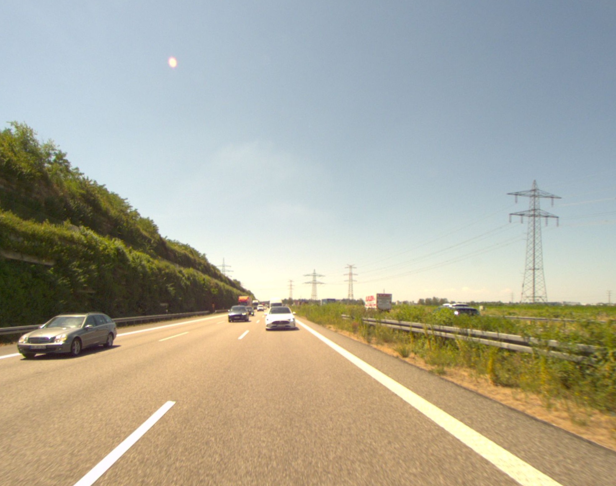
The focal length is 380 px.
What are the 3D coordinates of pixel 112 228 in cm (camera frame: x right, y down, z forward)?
(-2781, -207, 5254)

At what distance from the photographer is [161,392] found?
689 cm

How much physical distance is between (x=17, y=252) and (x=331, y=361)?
77.5 feet

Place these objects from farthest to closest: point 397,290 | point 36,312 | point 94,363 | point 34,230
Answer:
point 397,290, point 34,230, point 36,312, point 94,363

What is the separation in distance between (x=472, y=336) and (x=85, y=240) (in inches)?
1309

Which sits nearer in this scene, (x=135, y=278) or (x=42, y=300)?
(x=42, y=300)

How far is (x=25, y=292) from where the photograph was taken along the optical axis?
22.5 meters

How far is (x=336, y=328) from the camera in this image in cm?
2334

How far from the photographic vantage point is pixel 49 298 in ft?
80.1

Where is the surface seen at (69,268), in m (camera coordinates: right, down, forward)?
(-19.80, 2.07, 29.85)

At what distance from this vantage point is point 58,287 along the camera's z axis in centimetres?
2569

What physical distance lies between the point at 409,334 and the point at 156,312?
38176mm

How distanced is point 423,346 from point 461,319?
9.17 ft

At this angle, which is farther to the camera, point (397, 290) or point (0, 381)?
point (397, 290)

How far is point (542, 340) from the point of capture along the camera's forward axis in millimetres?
7459

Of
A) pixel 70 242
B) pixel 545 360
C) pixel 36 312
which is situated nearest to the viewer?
pixel 545 360

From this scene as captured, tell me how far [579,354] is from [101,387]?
8672 millimetres

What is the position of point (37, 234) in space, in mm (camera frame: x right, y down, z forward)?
(-19070, -676, 25572)

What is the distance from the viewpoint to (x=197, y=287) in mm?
75702

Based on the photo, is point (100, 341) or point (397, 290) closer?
point (100, 341)

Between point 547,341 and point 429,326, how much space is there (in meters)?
4.49

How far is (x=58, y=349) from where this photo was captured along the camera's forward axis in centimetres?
1106

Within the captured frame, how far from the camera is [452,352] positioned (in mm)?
10687
